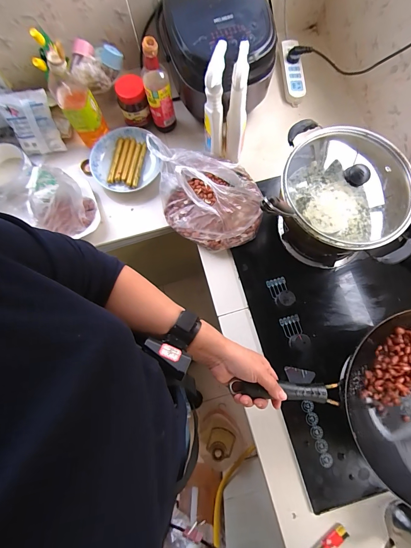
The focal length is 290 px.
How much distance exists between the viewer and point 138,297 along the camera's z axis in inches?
16.48

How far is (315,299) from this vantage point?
69.6 centimetres

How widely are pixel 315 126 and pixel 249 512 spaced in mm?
1066

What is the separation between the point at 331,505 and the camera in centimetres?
60.0

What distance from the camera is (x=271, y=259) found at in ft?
2.945

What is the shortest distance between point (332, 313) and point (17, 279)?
64.0 cm

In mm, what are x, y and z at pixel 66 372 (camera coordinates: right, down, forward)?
(-104, 73, 225)

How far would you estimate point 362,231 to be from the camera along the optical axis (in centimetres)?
62.6

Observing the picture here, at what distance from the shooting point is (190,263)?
1.336 m

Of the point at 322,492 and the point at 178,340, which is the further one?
the point at 322,492

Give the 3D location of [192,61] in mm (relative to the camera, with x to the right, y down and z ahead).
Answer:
(-29, -461, 623)

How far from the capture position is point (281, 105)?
83.6cm

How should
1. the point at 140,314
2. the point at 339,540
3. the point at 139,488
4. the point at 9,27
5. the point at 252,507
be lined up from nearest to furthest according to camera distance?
the point at 139,488
the point at 140,314
the point at 339,540
the point at 9,27
the point at 252,507

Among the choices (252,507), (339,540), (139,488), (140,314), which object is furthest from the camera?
(252,507)

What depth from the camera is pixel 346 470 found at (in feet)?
1.999

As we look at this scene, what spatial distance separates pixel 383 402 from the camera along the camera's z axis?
1.868 feet

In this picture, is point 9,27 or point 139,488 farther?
point 9,27

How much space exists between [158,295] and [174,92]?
2.155ft

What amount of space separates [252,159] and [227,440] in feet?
2.982

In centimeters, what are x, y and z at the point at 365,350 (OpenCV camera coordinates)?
(32.1, 15.3, 58.9)

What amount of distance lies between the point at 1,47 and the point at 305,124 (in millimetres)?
804

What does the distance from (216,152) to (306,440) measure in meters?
0.684

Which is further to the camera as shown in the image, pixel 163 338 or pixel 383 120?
pixel 383 120
